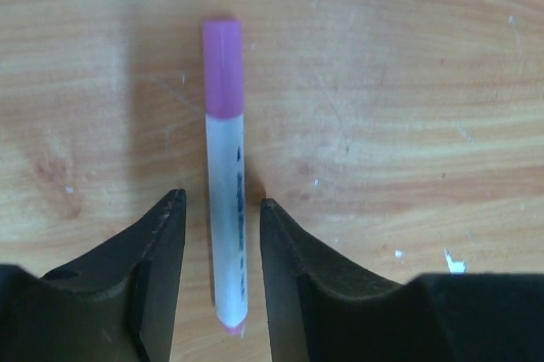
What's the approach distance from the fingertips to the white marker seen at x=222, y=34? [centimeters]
approximately 2.8 cm
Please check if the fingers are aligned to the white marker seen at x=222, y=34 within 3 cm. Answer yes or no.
no
